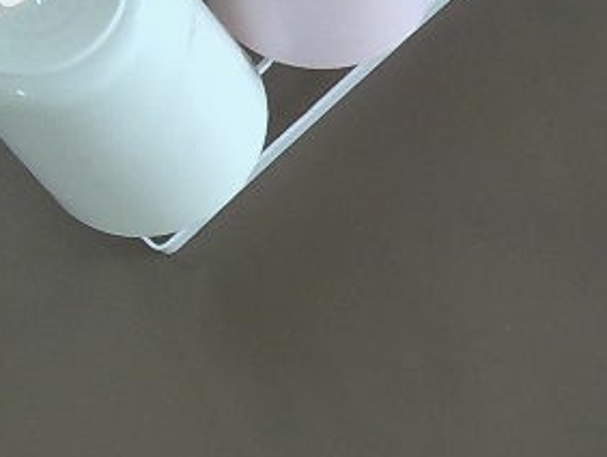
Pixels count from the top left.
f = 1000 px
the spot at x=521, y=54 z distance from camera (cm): 40.0
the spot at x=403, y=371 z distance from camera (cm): 38.7
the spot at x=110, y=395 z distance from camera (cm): 39.8
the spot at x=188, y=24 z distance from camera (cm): 26.4
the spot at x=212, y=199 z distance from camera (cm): 30.8
